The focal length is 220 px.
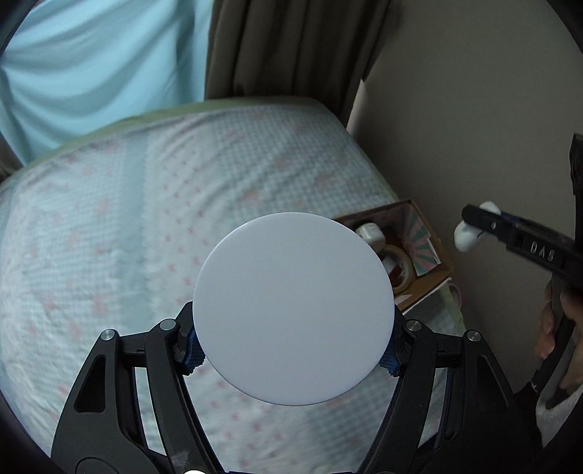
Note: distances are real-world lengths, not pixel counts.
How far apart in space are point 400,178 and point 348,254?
0.739 meters

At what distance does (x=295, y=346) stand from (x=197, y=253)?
35.6 centimetres

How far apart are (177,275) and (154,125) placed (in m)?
0.439

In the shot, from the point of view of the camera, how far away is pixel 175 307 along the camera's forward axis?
321 mm

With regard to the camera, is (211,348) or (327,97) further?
(327,97)

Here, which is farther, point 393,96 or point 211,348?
point 393,96

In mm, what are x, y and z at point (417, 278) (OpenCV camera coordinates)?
(261, 108, 396)

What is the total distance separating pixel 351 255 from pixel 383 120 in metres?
0.784

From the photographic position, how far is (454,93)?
1.299 feet

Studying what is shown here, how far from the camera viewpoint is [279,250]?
7.6cm

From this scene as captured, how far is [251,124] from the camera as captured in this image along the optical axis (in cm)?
56.7

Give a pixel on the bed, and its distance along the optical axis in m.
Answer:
[109, 237], 0.346 m

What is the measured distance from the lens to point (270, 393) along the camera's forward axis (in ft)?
0.176

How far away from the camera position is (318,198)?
0.476 m

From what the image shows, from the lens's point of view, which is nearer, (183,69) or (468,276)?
(468,276)

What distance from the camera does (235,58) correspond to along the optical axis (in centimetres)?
55.4

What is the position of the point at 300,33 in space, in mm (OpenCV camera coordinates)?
(34, -620, 525)

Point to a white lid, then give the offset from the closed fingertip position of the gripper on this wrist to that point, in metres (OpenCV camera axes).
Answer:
[293, 308], offset (0.001, -0.009, -0.064)

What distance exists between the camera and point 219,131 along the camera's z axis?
1.752 ft
